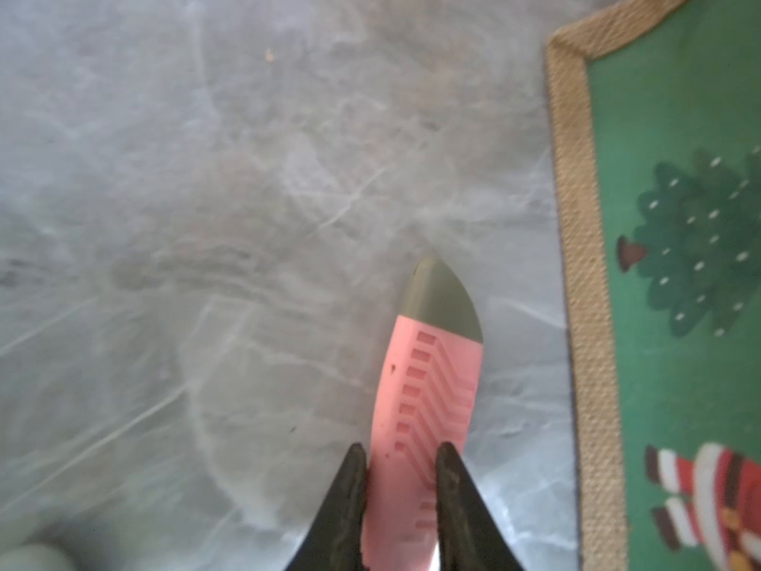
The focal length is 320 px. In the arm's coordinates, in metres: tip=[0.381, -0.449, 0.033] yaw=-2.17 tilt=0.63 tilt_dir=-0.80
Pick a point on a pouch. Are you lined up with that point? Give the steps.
Pouch: pixel (736, 346)
Going straight down, the gripper lands at: (399, 463)
Error right in the picture ≈ 0.099 m
Error up in the picture ≈ 0.032 m
Picture right, in the arm's axes = (cos(yaw), sin(yaw)) = (cos(-2.17), sin(-2.17)) = (-0.564, -0.826)
Picture up, in the arm's axes = (-sin(yaw), cos(yaw)) = (0.826, -0.564)
Move = error right × picture right + error up × picture up = 0.099 × (-0.564, -0.826) + 0.032 × (0.826, -0.564) = (-0.029, -0.100) m
Target = tip + move = (0.381, -0.449) + (-0.029, -0.100) = (0.352, -0.549) m
Distance to move = √((-0.029)² + (-0.100)²) = 0.104 m
Lined up (within 0.02 m)? 0.104 ≥ 0.02, so no
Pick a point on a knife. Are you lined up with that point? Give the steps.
Knife: pixel (431, 376)
Going straight down, the gripper lands at: (399, 463)
Error right in the picture ≈ 0.009 m
Error up in the picture ≈ 0.024 m
Picture right, in the arm's axes = (cos(yaw), sin(yaw)) = (cos(-2.17), sin(-2.17)) = (-0.564, -0.826)
Picture up, in the arm's axes = (-sin(yaw), cos(yaw)) = (0.826, -0.564)
Move = error right × picture right + error up × picture up = 0.009 × (-0.564, -0.826) + 0.024 × (0.826, -0.564) = (0.015, -0.021) m
Target = tip + move = (0.381, -0.449) + (0.015, -0.021) = (0.396, -0.470) m
Distance to move = √(0.015² + (-0.021)²) = 0.026 m
Lined up (within 0.02 m)? 0.026 ≥ 0.02, so no
